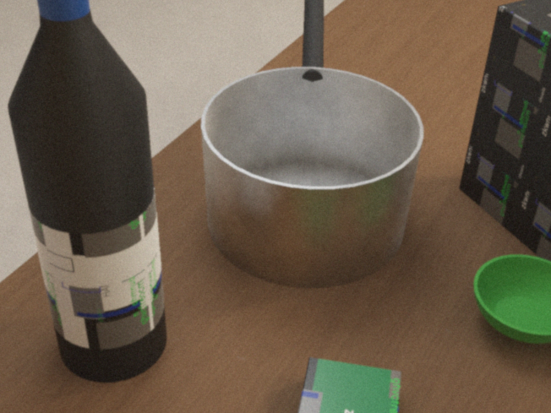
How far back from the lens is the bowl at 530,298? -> Approximately 0.723 metres.
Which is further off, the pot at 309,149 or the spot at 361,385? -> The pot at 309,149, it's more distant.
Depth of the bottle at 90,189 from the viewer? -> Its depth is about 0.524 metres.
